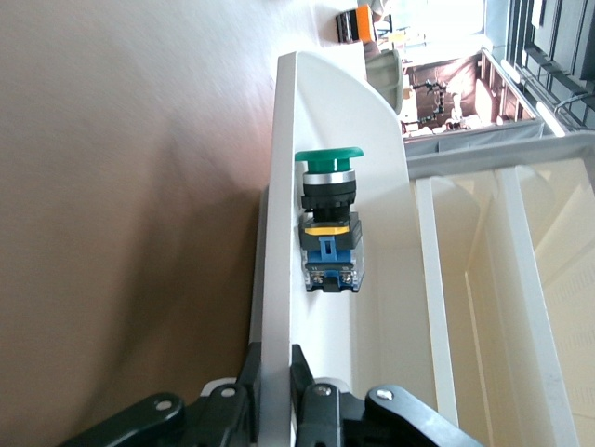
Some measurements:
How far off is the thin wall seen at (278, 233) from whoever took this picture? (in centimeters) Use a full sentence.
The thin wall seen at (278, 233) has a depth from the camera of 15.6cm.

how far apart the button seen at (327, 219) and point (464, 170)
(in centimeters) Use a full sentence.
Taking depth into account, the button seen at (327, 219) and point (464, 170) are 15.9cm apart.

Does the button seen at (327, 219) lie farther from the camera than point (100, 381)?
Yes.

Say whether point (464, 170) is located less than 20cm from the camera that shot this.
No.

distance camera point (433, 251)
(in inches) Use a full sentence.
Seen from the camera, point (433, 251) lies at a depth of 11.3in.

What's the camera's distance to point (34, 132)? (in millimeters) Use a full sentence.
Point (34, 132) appears at a camera distance of 143mm.

